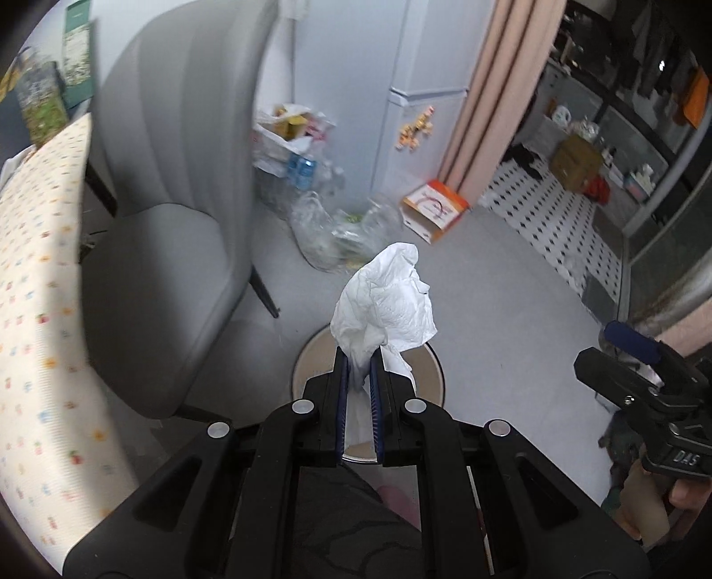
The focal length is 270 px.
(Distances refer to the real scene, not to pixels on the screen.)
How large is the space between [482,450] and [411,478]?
2.661ft

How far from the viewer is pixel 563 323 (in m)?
1.001

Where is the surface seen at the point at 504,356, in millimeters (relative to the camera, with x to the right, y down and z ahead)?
(559, 267, 894)

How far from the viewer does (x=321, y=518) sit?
0.666 ft

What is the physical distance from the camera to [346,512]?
21.5 cm

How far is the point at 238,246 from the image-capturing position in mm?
418

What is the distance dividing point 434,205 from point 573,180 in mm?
1599

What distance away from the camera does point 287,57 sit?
75.0 centimetres

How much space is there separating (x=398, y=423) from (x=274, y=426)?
3.7cm

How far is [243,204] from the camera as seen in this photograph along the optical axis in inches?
14.26

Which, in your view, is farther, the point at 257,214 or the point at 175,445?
the point at 257,214

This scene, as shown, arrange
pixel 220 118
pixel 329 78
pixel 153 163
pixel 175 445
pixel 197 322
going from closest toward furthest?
pixel 220 118
pixel 197 322
pixel 153 163
pixel 175 445
pixel 329 78

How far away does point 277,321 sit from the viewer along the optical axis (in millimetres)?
867

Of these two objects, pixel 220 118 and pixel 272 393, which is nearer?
pixel 220 118

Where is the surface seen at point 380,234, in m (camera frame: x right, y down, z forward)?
(0.077, -0.157, 0.839)

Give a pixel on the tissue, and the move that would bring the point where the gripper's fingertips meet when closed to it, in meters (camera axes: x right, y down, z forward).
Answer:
(384, 303), offset (0.014, -0.026, 0.004)

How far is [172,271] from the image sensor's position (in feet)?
1.404

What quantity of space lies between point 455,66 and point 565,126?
1979 millimetres
